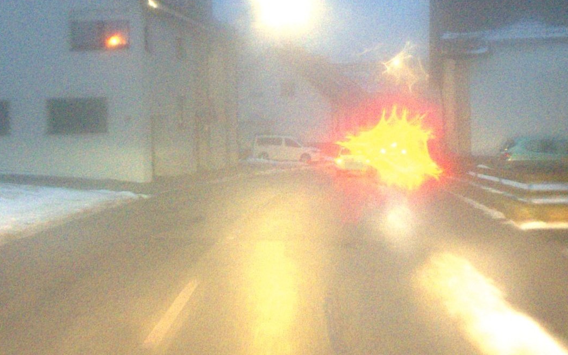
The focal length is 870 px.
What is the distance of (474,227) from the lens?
560 inches

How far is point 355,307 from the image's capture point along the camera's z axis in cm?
802

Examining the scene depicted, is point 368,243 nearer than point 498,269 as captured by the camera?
No

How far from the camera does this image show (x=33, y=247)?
38.7 feet

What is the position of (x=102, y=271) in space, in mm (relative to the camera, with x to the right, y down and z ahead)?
(-2019, 994, 9711)

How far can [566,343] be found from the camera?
6431 mm

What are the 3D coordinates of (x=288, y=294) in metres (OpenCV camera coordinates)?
(0.04, 1.09, 8.58)

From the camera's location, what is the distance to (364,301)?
27.7ft

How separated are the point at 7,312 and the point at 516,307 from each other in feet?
14.3

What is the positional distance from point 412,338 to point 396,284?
8.44 feet

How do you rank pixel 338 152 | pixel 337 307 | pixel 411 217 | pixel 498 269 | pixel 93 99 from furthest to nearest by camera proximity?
pixel 338 152
pixel 93 99
pixel 411 217
pixel 498 269
pixel 337 307

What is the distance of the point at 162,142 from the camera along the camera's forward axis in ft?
103

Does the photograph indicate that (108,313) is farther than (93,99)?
No

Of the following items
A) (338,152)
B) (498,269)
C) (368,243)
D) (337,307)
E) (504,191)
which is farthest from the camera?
(338,152)

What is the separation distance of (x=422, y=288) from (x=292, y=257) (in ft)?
7.95

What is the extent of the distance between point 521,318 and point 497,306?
0.53 m

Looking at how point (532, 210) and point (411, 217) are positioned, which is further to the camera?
point (411, 217)

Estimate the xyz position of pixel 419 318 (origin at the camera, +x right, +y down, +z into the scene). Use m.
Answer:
(1.17, 1.16, 7.60)

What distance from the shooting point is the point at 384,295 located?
8.55m

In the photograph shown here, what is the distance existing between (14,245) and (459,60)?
71.3 ft

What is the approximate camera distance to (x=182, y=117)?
34.8 m

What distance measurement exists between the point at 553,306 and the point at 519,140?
63.5ft

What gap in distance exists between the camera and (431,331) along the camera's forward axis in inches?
280
